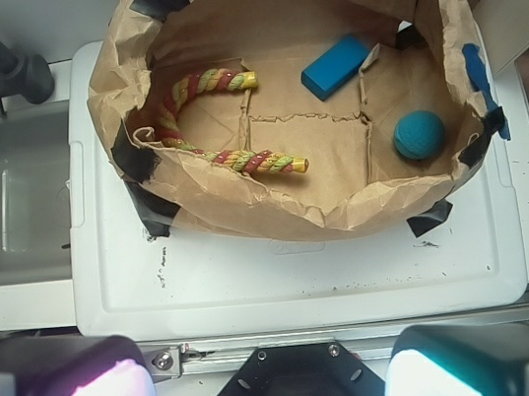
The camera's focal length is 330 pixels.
Input: Grasp planning: width of the blue ball?
[A] 12.4 cm [B] 6.9 cm [C] 3.9 cm
Output: [C]
Input: How much jaw opening does the blue block require?
[A] 3.1 cm [B] 5.2 cm
Output: [A]
Input: How much distance separates the camera from the blue block?
[A] 27.9 cm [B] 18.8 cm
Output: [A]
Input: How far from the camera would you say the blue ball is?
[A] 54.7 cm [B] 25.8 cm
Output: [B]
